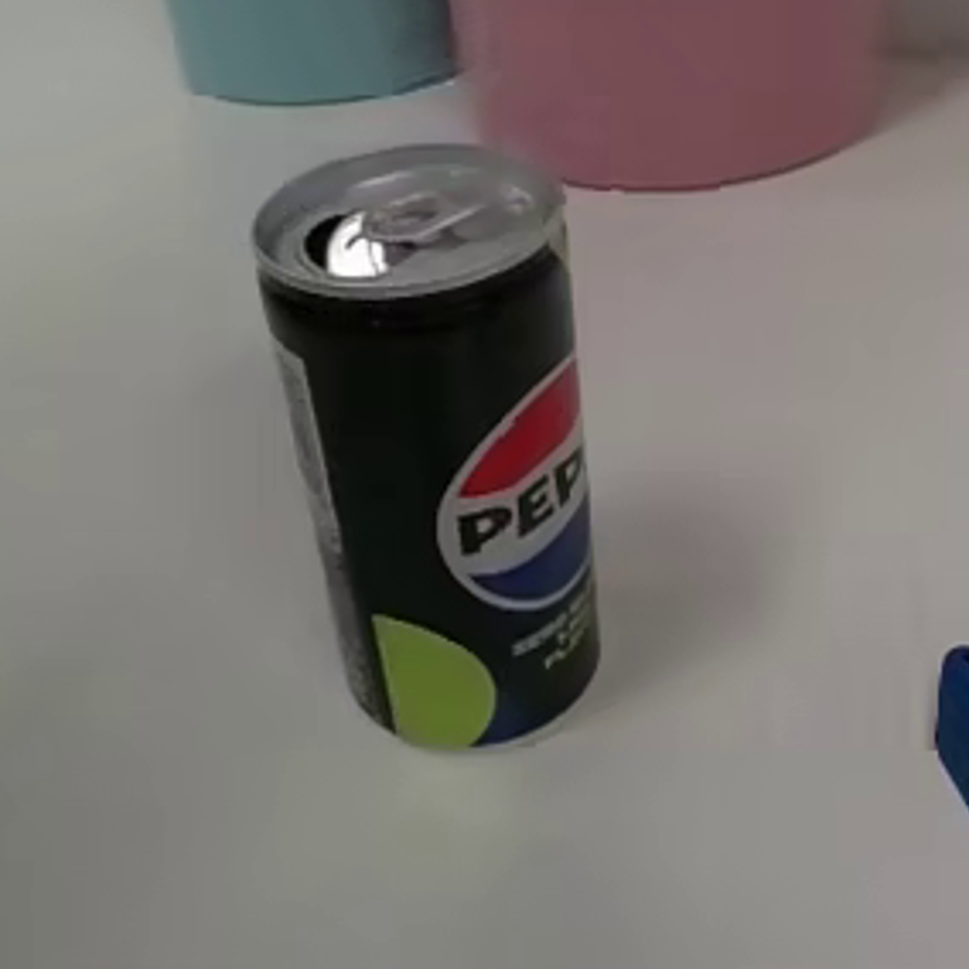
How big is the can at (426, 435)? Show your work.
True size: about 11.1 cm
Edge pixels: (401, 148), (455, 746)
Apparent size = sqrt((455 - 401)^2 + (746 - 148)^2) = 600 px
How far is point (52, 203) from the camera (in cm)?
49.3
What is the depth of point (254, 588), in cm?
30.0
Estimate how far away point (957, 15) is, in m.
0.51
